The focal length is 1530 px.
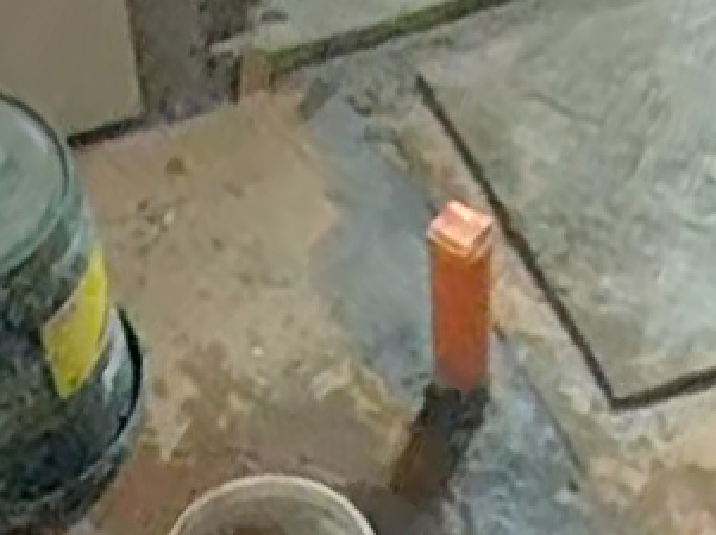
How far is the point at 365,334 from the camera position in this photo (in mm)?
1629

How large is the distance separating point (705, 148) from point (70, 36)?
0.75 m

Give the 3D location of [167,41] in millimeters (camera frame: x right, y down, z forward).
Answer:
(-221, -262, 1817)

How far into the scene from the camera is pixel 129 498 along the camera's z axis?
1481mm

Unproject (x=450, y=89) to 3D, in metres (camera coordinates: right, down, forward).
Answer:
(0.113, -0.215, 1.868)

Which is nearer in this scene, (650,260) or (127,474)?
(127,474)

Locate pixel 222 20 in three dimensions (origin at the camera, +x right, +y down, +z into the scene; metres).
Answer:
(-0.159, -0.290, 1.834)

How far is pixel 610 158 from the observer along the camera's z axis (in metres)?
1.81

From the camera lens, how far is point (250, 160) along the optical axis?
5.961 ft

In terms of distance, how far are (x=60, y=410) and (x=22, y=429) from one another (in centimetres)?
3.8

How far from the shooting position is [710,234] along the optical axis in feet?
5.54

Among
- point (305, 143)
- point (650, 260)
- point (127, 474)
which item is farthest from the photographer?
point (305, 143)

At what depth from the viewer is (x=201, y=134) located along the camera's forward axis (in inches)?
71.79

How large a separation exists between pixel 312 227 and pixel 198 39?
27.7 centimetres

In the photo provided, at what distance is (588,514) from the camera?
1.50 meters

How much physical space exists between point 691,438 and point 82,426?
0.61m

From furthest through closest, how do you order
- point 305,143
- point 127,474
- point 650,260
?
point 305,143, point 650,260, point 127,474

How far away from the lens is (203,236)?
172.9 centimetres

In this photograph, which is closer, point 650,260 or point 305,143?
point 650,260

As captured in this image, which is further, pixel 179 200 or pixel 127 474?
pixel 179 200

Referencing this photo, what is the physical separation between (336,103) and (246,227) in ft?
0.79

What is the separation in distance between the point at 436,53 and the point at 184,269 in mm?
441

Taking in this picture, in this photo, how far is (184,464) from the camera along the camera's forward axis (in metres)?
1.58
